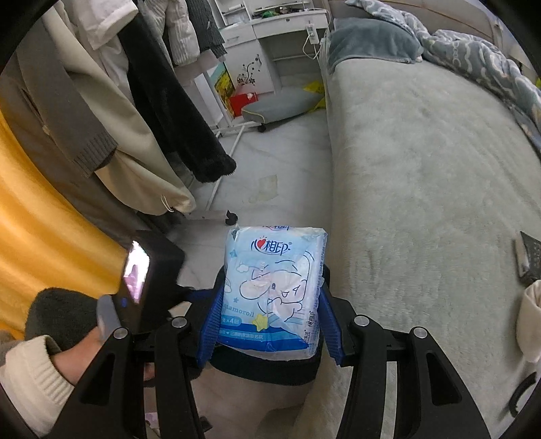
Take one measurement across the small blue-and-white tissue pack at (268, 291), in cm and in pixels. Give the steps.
Actual span ≈ 4.8 cm
Endpoints: (224, 288), (318, 295)
Span in the image = √((318 - 224)² + (295 - 288)²) = 94 px
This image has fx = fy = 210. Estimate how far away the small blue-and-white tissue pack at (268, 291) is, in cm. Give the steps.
Distance from the camera = focal length · actual span / span in the image = 210 · 4.8 / 94 = 10.7 cm
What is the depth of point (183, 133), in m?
0.42
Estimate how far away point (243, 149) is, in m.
1.09
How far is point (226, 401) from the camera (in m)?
0.47
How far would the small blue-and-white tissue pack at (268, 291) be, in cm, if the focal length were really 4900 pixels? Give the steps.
Distance from the camera = focal length · actual span / span in the image = 4900 · 4.8 / 94 = 250.2 cm
